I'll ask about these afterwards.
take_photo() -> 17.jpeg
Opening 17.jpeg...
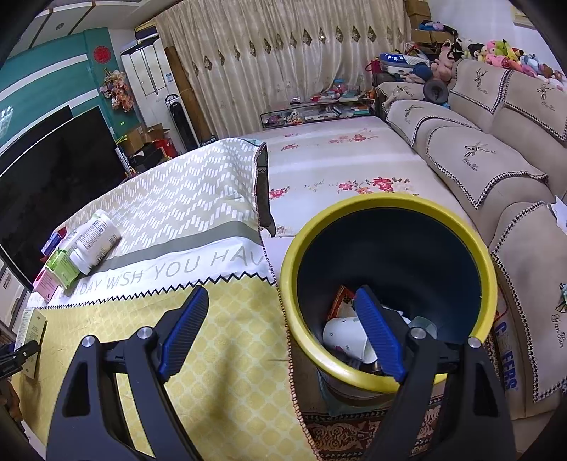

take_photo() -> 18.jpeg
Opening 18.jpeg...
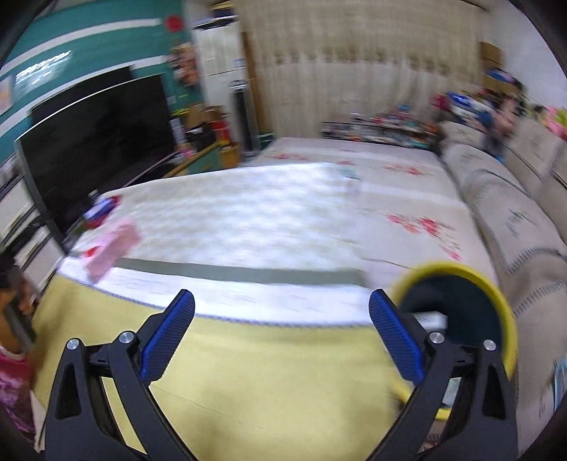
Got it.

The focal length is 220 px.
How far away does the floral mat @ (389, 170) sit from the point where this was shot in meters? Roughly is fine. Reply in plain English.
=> The floral mat @ (389, 170) lies at roughly 1.5 m from the camera.
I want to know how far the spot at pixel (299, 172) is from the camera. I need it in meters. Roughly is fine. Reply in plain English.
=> The camera depth at the spot at pixel (299, 172) is 0.4 m.
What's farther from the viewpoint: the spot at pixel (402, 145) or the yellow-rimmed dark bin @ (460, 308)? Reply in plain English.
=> Of the spot at pixel (402, 145) and the yellow-rimmed dark bin @ (460, 308), the camera is farther from the spot at pixel (402, 145).
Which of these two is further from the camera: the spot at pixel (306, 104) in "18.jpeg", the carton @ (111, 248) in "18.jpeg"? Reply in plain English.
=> Of the spot at pixel (306, 104) in "18.jpeg" and the carton @ (111, 248) in "18.jpeg", the camera is farther from the spot at pixel (306, 104) in "18.jpeg".
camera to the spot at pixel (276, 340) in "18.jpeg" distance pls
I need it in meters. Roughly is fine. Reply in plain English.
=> The z-distance from the camera to the spot at pixel (276, 340) in "18.jpeg" is 0.2 m.
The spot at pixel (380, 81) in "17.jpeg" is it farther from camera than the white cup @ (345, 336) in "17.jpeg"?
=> Yep.
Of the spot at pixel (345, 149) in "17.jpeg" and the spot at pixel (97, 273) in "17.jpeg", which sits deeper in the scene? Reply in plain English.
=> Comparing the spot at pixel (97, 273) in "17.jpeg" and the spot at pixel (345, 149) in "17.jpeg", the more distant object is the spot at pixel (345, 149) in "17.jpeg".
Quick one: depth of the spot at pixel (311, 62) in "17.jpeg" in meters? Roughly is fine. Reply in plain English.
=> The camera sees the spot at pixel (311, 62) in "17.jpeg" at a depth of 2.0 m.
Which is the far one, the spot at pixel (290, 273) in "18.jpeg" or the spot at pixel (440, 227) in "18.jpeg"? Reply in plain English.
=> Of the spot at pixel (290, 273) in "18.jpeg" and the spot at pixel (440, 227) in "18.jpeg", the more remote from the camera is the spot at pixel (440, 227) in "18.jpeg".
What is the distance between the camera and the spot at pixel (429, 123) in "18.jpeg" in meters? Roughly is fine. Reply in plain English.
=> The distance between the lens and the spot at pixel (429, 123) in "18.jpeg" is 1.9 m.
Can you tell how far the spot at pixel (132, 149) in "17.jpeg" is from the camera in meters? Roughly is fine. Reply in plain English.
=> The spot at pixel (132, 149) in "17.jpeg" appears at a camera distance of 1.6 m.
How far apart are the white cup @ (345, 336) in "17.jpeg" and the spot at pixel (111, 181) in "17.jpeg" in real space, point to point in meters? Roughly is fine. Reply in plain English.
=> The estimated distance from the spot at pixel (111, 181) in "17.jpeg" to the white cup @ (345, 336) in "17.jpeg" is 2.2 m.
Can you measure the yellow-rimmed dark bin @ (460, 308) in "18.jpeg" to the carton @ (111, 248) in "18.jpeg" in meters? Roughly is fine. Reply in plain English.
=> Taking depth into account, the yellow-rimmed dark bin @ (460, 308) in "18.jpeg" and the carton @ (111, 248) in "18.jpeg" are 0.6 m apart.
